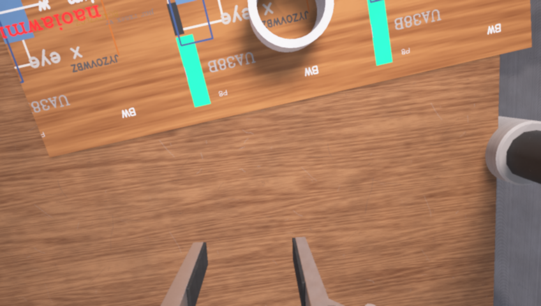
Question: Which object has the greater depth, the surface at (272,224) or the surface at (147,36)?
Answer: The surface at (272,224)

Question: Please verify whether the lens is less than 0.9 metres from the surface at (11,197).
Answer: Yes

Question: Give the depth of the surface at (368,204) relative to the camera. (in m) Roughly is fine.
Answer: 0.45 metres

Question: distance from camera to the surface at (524,14), in m? Roughly is fine.
Answer: 0.40 metres

